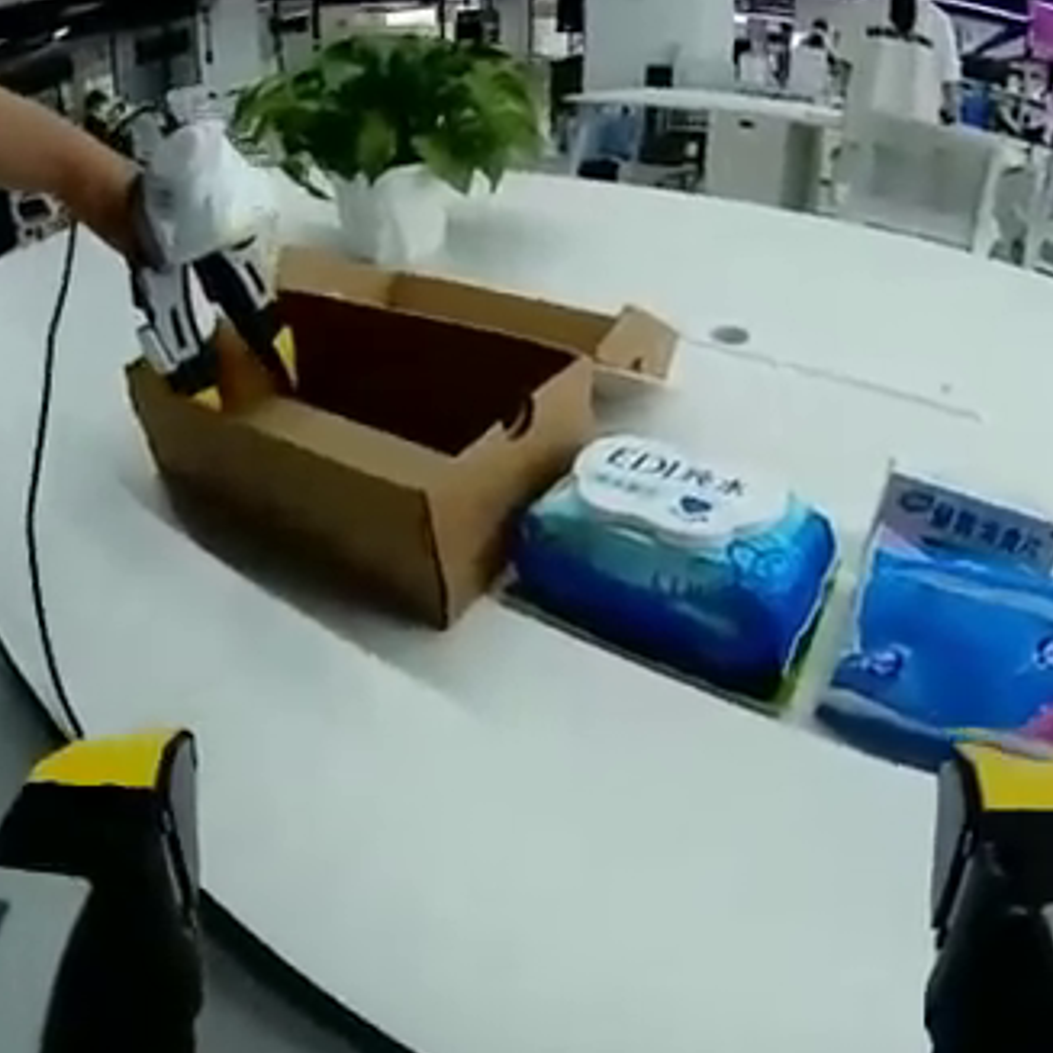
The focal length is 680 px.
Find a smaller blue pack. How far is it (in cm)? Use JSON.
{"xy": [677, 558], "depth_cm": 29.7}
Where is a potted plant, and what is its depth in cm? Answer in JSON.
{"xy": [391, 117], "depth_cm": 69.8}
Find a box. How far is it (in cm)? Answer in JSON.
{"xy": [442, 407], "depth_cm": 46.6}
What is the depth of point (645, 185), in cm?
423.9
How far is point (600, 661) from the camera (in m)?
0.316
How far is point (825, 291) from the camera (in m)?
0.756
